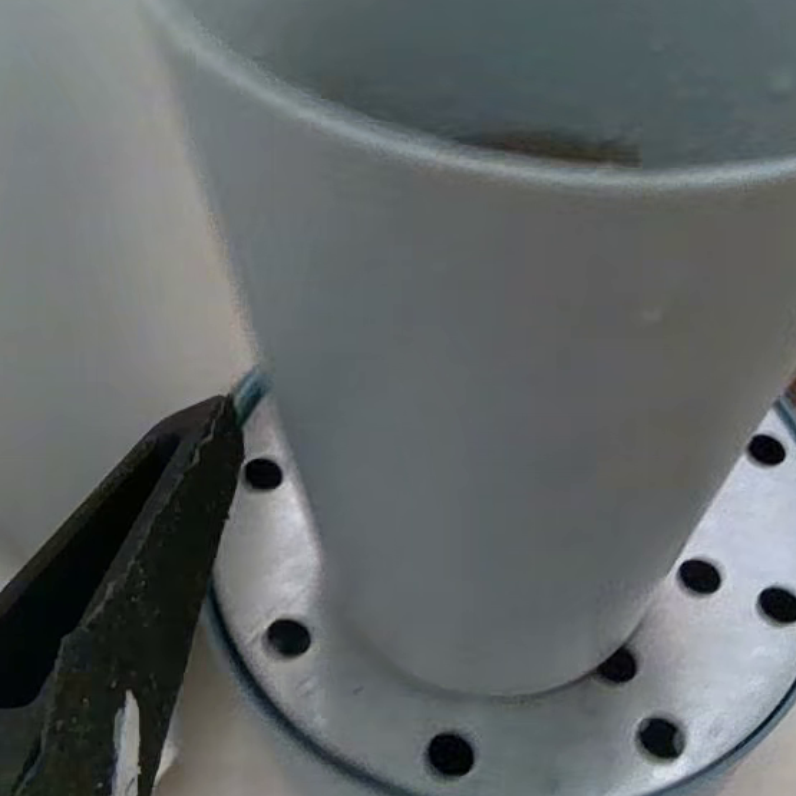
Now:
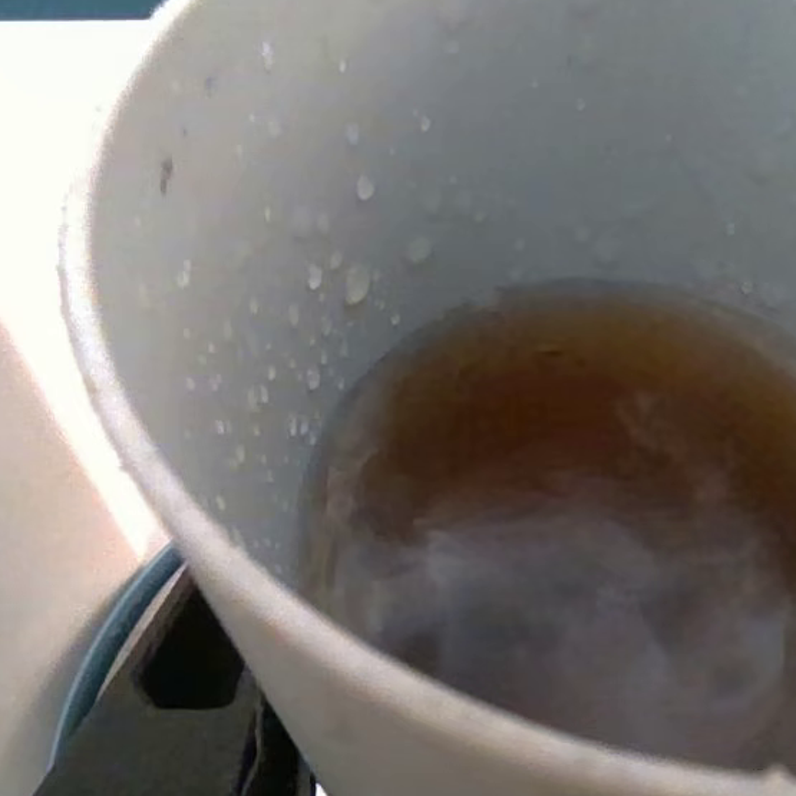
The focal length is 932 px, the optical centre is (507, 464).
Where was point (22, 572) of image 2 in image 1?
[175, 354]
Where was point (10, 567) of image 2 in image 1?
[170, 345]
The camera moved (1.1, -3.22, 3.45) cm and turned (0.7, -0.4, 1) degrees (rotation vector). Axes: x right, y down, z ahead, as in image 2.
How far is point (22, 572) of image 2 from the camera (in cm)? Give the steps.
In image 1: (175, 354)
Lens distortion: small
With the camera's turn undone = (175, 354) rotated by (-0.7, 0.4, -1) degrees = (181, 372)
Parallax in y = 372 − 572 = -200 px
Pixels from centre = 372 − 464 = -92 px
Depth = (focal length × move down − pixels from centre × move ahead) / parallax = (932 × (-3.22) − (-92) × 3.45) / (-200) = (-3001.04 − (-317.4)) / (-200) = -2683.64 / (-200) = 13.4 cm
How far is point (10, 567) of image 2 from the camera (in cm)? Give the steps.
In image 1: (170, 345)
Lens distortion: small
With the camera's turn undone = (170, 345) rotated by (-0.7, 0.4, -1) degrees = (176, 363)
Parallax in y = 363 − 567 = -204 px
Pixels from centre = 363 − 464 = -101 px
Depth = (focal length × move down − pixels from centre × move ahead) / parallax = (932 × (-3.22) − (-101) × 3.45) / (-204) = (-3001.04 − (-348.45)) / (-204) = -2652.59 / (-204) = 13.0 cm
